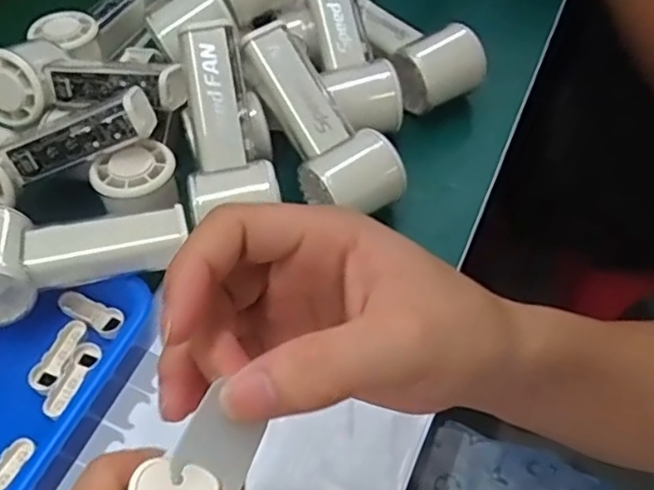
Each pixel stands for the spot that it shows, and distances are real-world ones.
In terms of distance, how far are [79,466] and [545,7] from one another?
597 millimetres

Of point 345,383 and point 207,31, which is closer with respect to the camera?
point 345,383

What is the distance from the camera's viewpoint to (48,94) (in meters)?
0.46

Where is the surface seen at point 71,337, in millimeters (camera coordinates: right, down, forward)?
(-167, 61, 397)

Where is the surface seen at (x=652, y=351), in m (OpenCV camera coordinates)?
(0.154, 0.051, 0.309)

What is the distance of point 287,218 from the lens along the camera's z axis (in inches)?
7.86

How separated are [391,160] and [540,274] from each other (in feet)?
1.64

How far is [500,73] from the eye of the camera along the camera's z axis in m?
0.58

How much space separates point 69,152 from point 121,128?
0.04 metres

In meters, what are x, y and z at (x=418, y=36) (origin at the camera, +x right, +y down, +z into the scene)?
(0.074, -0.171, 0.528)

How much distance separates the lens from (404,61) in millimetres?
504

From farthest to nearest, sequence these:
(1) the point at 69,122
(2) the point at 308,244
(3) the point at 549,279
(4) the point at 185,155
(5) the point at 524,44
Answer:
(3) the point at 549,279, (5) the point at 524,44, (4) the point at 185,155, (1) the point at 69,122, (2) the point at 308,244

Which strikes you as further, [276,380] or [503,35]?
[503,35]

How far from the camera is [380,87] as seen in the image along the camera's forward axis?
0.47 meters

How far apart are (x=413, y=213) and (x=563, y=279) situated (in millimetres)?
449

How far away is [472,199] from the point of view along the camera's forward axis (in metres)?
0.48

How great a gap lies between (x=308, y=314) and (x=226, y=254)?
50 mm

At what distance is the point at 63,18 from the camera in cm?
51.8

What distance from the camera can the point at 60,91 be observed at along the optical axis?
462 millimetres

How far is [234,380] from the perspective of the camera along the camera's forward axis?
17.8 cm

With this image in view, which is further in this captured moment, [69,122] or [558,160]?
[558,160]

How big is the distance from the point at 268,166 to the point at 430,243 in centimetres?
13.9

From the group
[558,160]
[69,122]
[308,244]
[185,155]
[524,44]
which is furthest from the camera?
[558,160]
